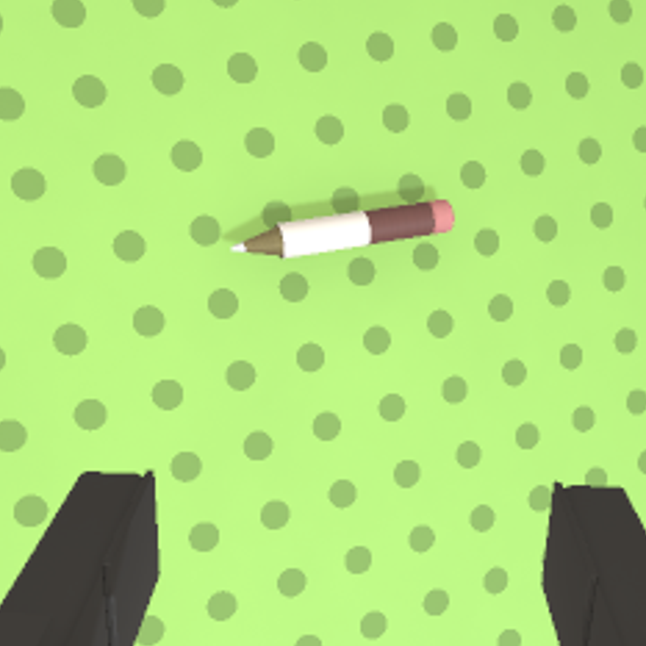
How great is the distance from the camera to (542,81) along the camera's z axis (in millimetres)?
395

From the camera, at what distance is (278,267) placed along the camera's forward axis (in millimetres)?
366

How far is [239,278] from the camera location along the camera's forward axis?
362 mm

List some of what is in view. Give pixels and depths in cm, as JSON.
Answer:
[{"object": "marker", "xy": [353, 228], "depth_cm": 35.9}]

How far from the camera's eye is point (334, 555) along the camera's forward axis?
1.224 ft

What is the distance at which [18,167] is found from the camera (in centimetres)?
34.1

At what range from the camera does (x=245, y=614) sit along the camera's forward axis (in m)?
0.364
